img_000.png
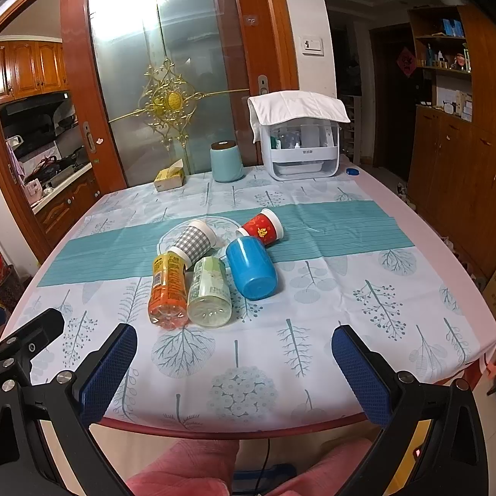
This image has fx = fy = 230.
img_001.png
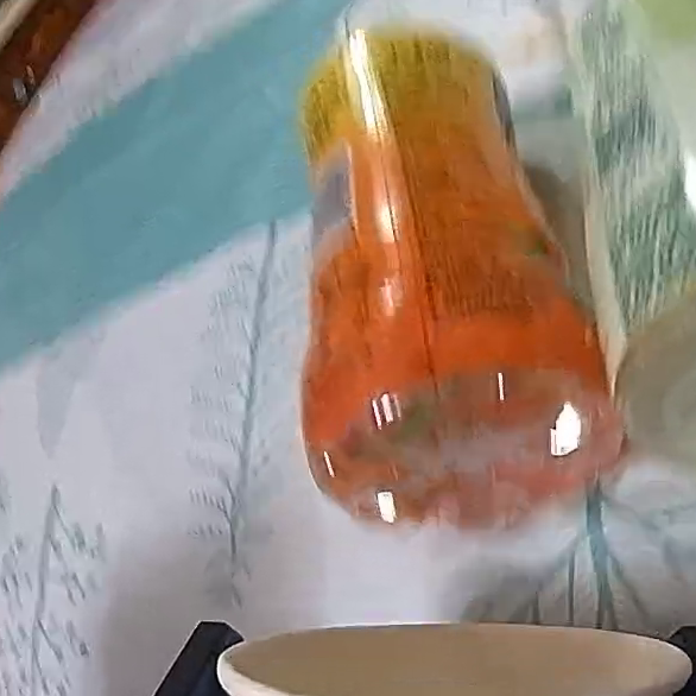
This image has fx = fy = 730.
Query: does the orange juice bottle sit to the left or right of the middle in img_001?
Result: Right.
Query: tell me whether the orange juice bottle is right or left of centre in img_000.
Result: Left.
